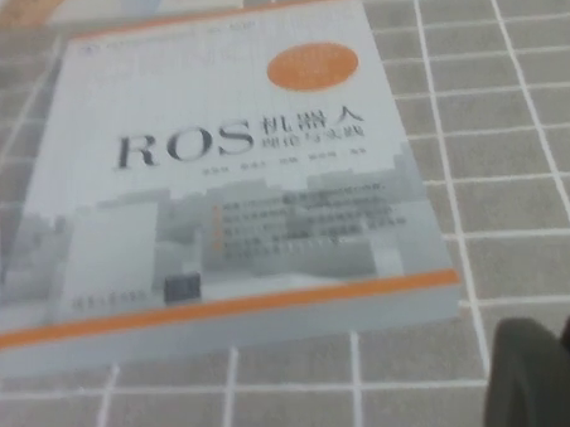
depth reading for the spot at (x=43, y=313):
32 centimetres
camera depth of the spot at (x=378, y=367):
29 centimetres
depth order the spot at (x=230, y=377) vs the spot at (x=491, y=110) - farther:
the spot at (x=491, y=110)
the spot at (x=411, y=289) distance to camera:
30 centimetres
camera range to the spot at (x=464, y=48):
46 centimetres
